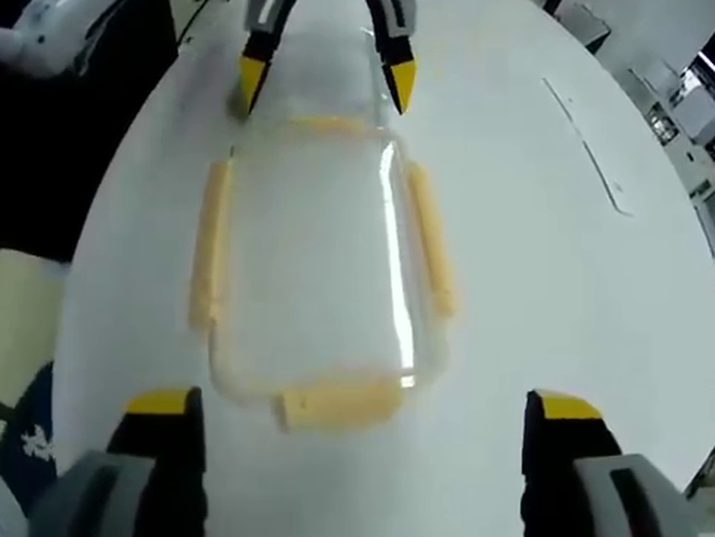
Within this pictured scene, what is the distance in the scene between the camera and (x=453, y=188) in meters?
0.24

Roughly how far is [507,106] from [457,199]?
0.20m

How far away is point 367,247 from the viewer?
204mm

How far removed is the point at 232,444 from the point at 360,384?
8.2cm

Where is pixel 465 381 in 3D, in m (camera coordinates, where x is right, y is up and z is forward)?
(0.068, -0.072, 0.181)

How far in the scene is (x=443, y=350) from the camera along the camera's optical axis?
0.610ft

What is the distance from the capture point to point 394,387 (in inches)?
6.76

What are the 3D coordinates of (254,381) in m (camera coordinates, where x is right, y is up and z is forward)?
(-0.057, -0.063, 0.158)

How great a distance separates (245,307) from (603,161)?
504 mm

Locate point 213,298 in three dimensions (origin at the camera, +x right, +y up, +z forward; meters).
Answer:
(-0.083, -0.018, 0.165)

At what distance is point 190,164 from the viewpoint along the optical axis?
8.04 inches

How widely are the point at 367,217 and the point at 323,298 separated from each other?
0.07 m

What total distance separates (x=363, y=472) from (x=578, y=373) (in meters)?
0.19

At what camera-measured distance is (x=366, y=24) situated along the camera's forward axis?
34.8 centimetres

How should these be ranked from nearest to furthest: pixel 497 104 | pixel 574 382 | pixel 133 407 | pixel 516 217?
pixel 133 407, pixel 574 382, pixel 516 217, pixel 497 104

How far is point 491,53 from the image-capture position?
1.296 ft

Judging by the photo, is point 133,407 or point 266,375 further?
point 266,375

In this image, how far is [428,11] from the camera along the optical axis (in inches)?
16.92

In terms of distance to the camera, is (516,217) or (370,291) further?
(516,217)

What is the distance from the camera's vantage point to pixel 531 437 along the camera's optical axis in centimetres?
8.2

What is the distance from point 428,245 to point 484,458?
0.494 ft

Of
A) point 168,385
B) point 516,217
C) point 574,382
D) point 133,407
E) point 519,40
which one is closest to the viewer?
point 133,407

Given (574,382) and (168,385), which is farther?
(574,382)
